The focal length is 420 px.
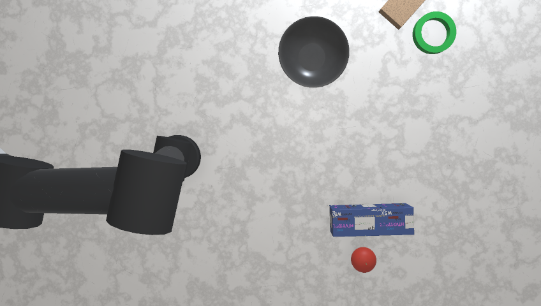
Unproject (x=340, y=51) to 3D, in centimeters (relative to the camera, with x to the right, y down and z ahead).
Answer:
(18.7, -27.0, 113.2)

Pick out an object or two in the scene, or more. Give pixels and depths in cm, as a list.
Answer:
- box (371, 220): 110.4 cm
- bowl (313, 51): 116.2 cm

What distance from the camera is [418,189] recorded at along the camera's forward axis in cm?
117.1

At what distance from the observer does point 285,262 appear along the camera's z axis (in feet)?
3.902

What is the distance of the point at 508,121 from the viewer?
3.798ft

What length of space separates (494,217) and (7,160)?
1162 millimetres

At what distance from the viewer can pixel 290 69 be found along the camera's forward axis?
114.4 centimetres

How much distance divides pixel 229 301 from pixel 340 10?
869mm

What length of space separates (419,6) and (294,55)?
0.353 meters

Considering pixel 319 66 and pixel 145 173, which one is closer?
pixel 145 173

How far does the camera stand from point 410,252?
1.178 meters

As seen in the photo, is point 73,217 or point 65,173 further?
point 73,217

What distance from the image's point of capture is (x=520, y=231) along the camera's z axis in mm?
1168

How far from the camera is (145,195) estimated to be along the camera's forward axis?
1.838 ft

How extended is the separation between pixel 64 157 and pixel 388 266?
3.157 feet

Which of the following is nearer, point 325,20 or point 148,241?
point 325,20

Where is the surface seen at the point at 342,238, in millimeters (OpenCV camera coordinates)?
(202, 238, 1182)

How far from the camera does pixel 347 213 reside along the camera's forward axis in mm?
1106
